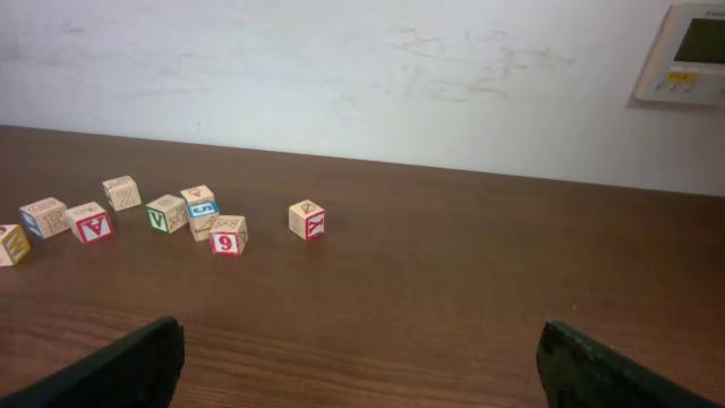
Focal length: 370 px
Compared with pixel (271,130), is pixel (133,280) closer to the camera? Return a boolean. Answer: true
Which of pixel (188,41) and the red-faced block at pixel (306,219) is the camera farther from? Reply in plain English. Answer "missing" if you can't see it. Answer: Depth comparison of pixel (188,41) and the red-faced block at pixel (306,219): the farther is pixel (188,41).
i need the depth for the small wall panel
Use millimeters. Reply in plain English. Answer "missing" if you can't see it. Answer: The z-distance from the camera to the small wall panel is 496 mm.
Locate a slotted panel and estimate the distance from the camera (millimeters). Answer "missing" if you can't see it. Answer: missing
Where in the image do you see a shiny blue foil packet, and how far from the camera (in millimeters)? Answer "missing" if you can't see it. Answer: missing
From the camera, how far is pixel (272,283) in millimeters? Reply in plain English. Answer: Looking through the camera, pixel (272,283) is about 357 mm away.
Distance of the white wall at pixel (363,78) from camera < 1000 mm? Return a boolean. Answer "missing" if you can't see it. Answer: true
